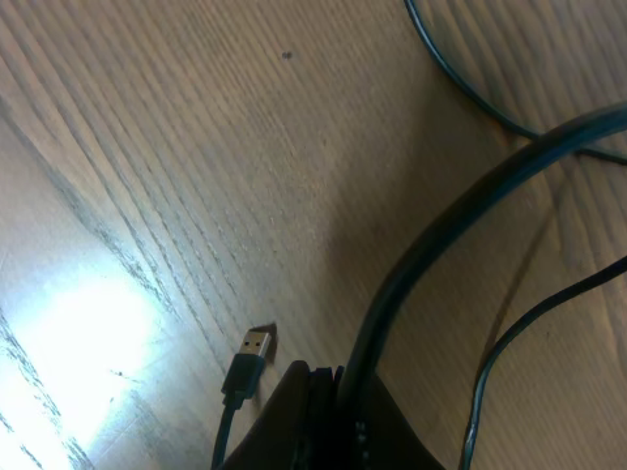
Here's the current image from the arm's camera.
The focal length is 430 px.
The actual distance between the surface at 196,283 and the surface at 329,270 is close to 63 millimetres.
The camera is separated from the surface at 623,366 by 230 millimetres.
From the viewpoint of this photo, the surface at 1,161 is 187 millimetres away.
The camera depth at the surface at 196,283 is 199 millimetres.
The segment joining the surface at 451,109 and the surface at 623,366 has a length of 175 millimetres.
From the look of it, the surface at 451,109 is 212 millimetres from the camera.
The surface at 464,265 lies at roughly 216 millimetres from the camera.
From where the picture was taken, the surface at 329,270 is about 207 millimetres away.
